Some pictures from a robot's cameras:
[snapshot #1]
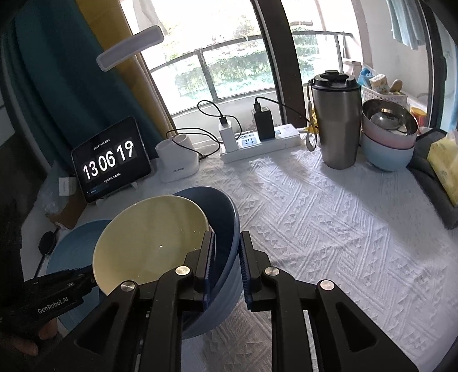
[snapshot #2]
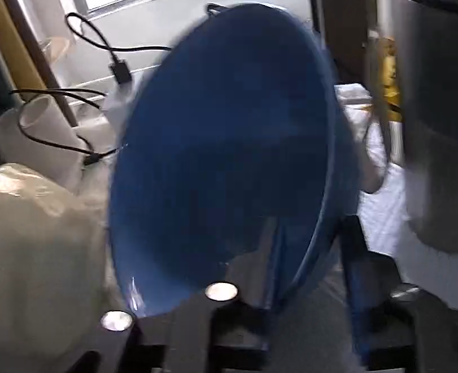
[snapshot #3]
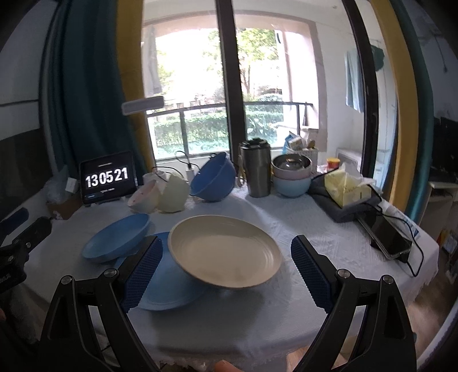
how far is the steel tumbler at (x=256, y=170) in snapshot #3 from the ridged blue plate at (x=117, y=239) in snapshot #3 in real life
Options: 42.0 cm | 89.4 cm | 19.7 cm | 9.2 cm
42.0 cm
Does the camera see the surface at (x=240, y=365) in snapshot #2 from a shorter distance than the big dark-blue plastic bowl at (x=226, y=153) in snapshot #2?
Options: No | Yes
Yes
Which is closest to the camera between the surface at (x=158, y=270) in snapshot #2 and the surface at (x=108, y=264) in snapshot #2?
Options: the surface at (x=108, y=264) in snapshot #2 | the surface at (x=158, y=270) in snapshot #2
the surface at (x=158, y=270) in snapshot #2
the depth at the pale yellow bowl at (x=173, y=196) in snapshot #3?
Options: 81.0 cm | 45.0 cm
45.0 cm
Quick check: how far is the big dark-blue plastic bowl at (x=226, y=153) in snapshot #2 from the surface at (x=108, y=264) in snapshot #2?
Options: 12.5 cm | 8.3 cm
12.5 cm
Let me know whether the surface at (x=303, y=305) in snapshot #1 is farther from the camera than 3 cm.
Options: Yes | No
Yes
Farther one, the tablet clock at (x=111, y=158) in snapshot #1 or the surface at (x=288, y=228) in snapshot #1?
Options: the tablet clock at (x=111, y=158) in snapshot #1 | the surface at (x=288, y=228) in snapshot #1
the tablet clock at (x=111, y=158) in snapshot #1
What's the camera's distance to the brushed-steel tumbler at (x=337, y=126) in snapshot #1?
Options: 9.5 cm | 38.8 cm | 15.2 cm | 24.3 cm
24.3 cm
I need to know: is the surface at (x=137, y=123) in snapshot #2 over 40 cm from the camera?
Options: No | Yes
No
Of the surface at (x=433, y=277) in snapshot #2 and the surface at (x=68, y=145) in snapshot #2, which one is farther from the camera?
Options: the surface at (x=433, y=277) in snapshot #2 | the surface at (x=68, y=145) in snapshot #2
the surface at (x=68, y=145) in snapshot #2
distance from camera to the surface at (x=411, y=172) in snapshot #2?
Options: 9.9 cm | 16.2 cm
16.2 cm
